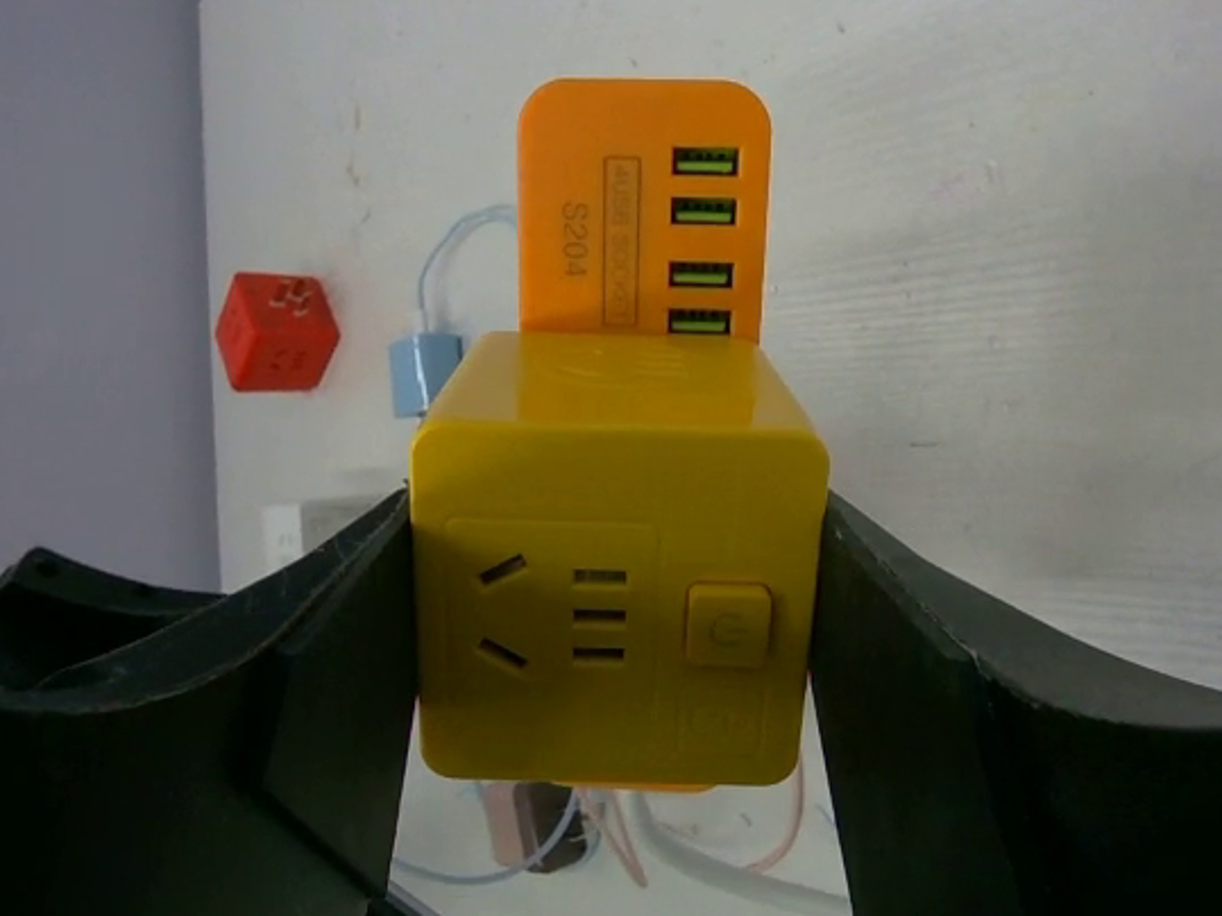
Input: Judging by the image, how wide do you think the cube near (277, 334) is, in cm?
Output: around 8.5 centimeters
Input: At what distance from the camera does the cube near (277, 334) appear, in cm?
Output: around 57.8 centimeters
Input: To grasp the orange USB plug block near (640, 171), what opening width is needed, in cm?
Output: around 4.5 centimeters
